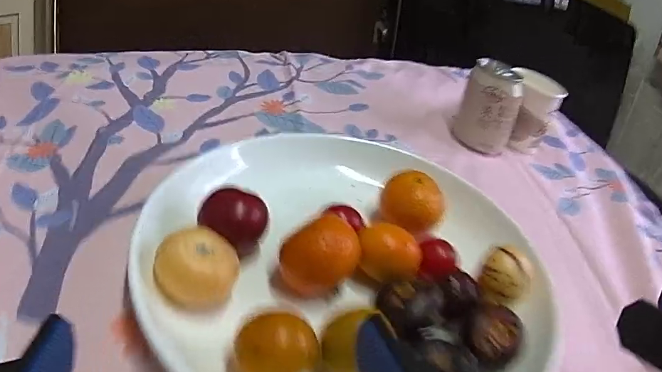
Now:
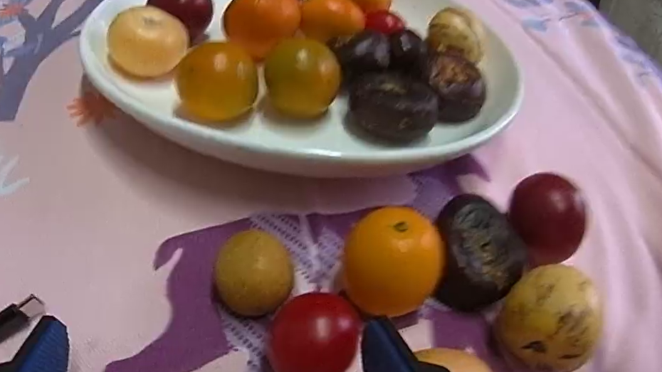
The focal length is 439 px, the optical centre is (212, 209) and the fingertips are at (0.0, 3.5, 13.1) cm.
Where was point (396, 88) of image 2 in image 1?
[443, 348]
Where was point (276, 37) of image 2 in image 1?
[334, 279]
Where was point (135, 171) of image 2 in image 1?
out of view
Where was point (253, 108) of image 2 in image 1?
[303, 364]
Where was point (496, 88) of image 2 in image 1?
[535, 337]
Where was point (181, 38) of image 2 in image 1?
[233, 264]
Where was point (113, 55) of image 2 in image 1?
[161, 277]
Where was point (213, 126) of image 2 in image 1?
out of view
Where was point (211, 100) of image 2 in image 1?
out of view
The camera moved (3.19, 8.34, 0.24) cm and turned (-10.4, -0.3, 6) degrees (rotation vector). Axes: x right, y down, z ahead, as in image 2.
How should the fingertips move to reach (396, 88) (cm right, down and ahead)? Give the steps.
Same point in image 1: (443, 348)
Lens distortion: too large to triangulate
Estimated depth ~ 18.6 cm
Right of the camera ~ 8.5 cm
Down from the camera ~ -5.6 cm
Offset = (right, down, depth) - fingertips = (8.5, -5.6, 18.6) - (0.0, 3.5, 13.1) = (8.5, -9.1, 5.5) cm
Is that point where the fingertips would close? no
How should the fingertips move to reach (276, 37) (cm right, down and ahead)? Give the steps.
Same point in image 1: (334, 279)
Lens distortion: too large to triangulate
Estimated depth ~ 22.1 cm
Right of the camera ~ 3.4 cm
Down from the camera ~ -9.2 cm
Offset = (right, down, depth) - fingertips = (3.4, -9.2, 22.1) - (0.0, 3.5, 13.1) = (3.4, -12.7, 9.0) cm
Is that point where the fingertips would close? no
